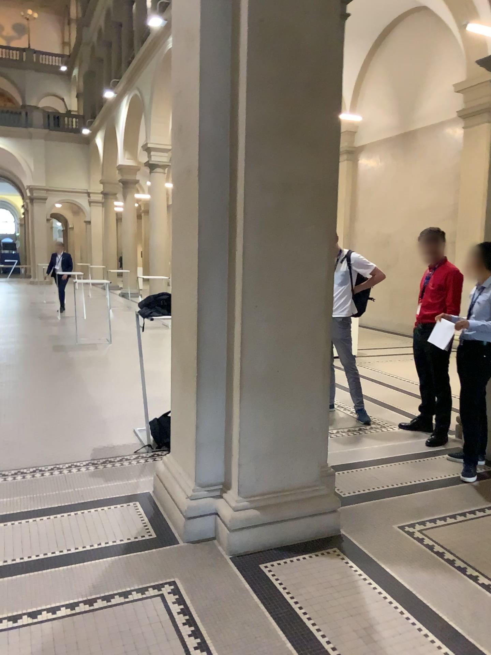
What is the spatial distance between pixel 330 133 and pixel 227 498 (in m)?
2.19

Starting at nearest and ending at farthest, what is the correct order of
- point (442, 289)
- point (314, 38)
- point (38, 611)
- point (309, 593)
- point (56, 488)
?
point (38, 611)
point (309, 593)
point (314, 38)
point (56, 488)
point (442, 289)

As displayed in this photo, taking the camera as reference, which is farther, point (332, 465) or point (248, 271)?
point (332, 465)

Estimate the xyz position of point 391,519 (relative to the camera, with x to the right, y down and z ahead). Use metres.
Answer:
(0.89, 1.21, 3.31)

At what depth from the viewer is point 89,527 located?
3.16m

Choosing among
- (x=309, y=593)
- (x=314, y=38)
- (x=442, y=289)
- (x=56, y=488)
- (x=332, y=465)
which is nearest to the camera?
(x=309, y=593)

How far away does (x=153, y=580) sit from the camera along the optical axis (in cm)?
265

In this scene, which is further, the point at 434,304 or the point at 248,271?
the point at 434,304

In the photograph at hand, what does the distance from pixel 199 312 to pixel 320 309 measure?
0.70 m

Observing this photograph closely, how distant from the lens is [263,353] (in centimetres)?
297

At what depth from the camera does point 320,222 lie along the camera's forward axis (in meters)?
3.15

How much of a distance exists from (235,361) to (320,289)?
676 mm

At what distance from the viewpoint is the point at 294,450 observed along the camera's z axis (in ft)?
10.2

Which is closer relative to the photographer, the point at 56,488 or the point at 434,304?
the point at 56,488

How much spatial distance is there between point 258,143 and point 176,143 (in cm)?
64

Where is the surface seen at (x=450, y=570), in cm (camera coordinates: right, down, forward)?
(105, 127, 278)

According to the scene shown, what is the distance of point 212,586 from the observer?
103 inches

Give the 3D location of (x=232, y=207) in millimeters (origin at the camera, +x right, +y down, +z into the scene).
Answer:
(-63, -606, 2922)

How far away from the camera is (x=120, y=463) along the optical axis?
13.5ft

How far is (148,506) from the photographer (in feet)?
11.3

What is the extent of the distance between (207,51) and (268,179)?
2.57 feet

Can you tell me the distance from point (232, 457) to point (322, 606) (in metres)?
0.89

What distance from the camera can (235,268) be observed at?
2922mm
